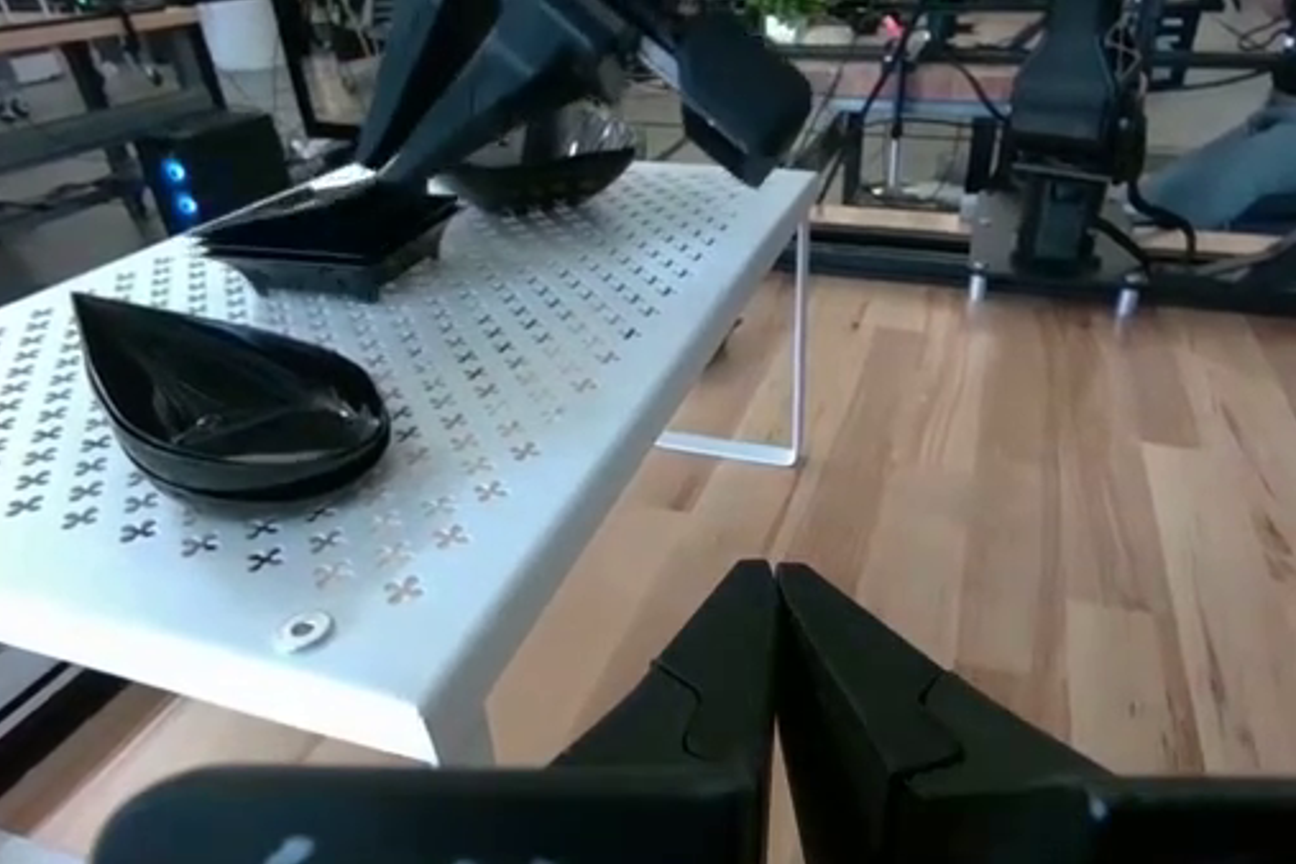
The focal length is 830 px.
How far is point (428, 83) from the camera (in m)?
0.253
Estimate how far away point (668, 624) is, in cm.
37.1
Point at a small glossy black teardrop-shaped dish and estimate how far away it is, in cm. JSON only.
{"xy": [251, 420], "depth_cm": 18.8}
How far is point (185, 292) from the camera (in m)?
0.287
